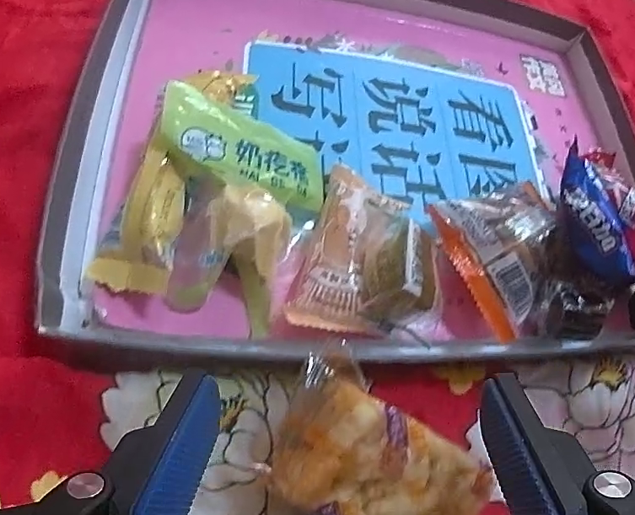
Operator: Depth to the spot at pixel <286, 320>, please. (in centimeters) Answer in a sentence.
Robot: The distance from the camera to the spot at pixel <286, 320> is 20.0 centimeters.
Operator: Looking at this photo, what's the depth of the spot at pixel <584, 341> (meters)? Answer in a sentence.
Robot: Relative to the camera, the spot at pixel <584, 341> sits at a depth of 0.211 meters.
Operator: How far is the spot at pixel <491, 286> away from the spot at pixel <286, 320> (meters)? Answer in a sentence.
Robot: The estimated distance from the spot at pixel <286, 320> to the spot at pixel <491, 286> is 0.087 meters.
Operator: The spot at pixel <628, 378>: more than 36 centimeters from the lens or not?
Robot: No.
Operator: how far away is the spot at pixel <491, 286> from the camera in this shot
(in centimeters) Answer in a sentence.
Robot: The camera sees the spot at pixel <491, 286> at a depth of 21.2 centimeters.
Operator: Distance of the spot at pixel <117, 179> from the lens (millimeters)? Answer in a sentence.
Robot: In camera coordinates, the spot at pixel <117, 179> has a depth of 215 millimeters.
